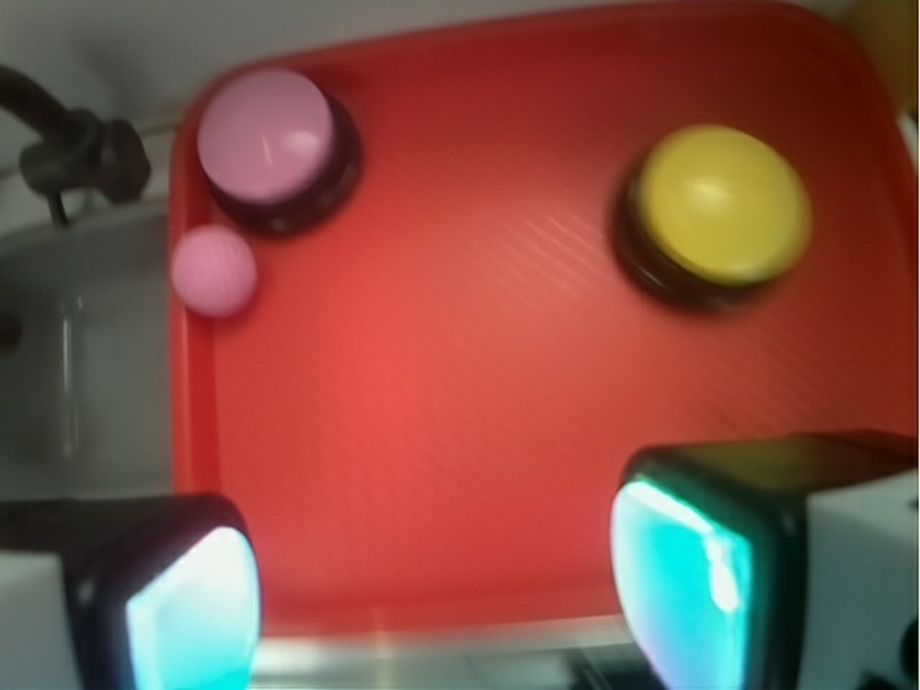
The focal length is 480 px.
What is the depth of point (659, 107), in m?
0.24
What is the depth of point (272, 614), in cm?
22.5
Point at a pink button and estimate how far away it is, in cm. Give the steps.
Position in the image: (266, 130)
Opposite edges: (205, 167), (328, 105)
Size in pixels = sqrt((328 - 205)**2 + (167 - 105)**2) = 138 px
Actual size ~ 6.9 cm
Depth = focal length * actual size / size in pixels = 480 * 6.9 / 138 = 24.0 cm
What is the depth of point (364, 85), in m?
0.26
